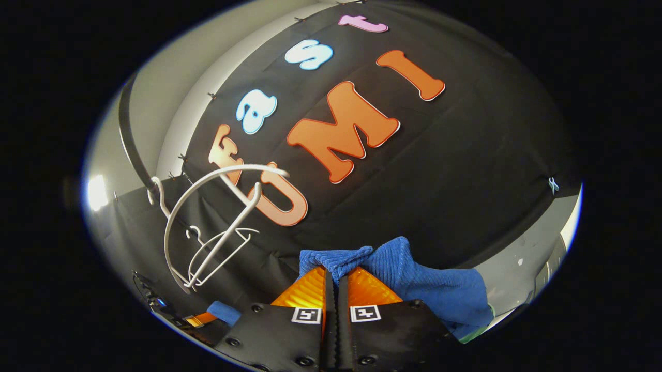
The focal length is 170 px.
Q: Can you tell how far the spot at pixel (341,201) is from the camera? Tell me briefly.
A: Around 701mm.
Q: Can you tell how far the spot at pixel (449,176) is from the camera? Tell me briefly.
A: Around 557mm.
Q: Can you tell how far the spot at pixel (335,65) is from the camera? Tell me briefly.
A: Around 501mm.
